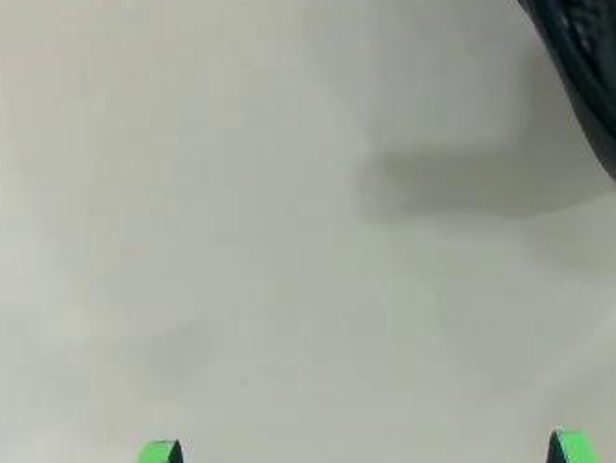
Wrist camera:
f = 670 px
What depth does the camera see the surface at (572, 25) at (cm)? approx. 19.0 cm
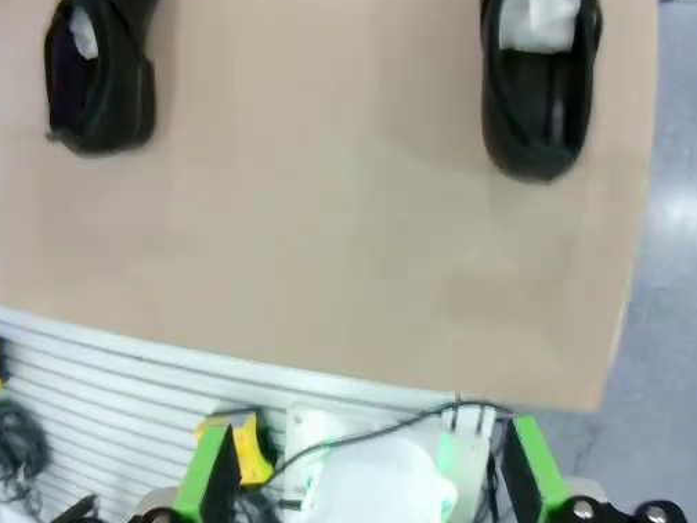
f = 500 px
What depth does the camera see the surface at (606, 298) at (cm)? approx. 36.0 cm
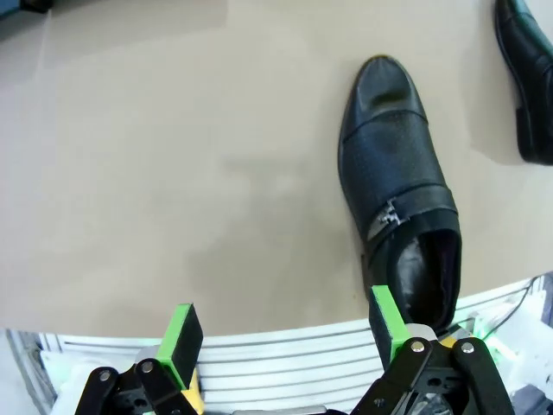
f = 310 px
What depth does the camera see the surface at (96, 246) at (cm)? approx. 29.0 cm
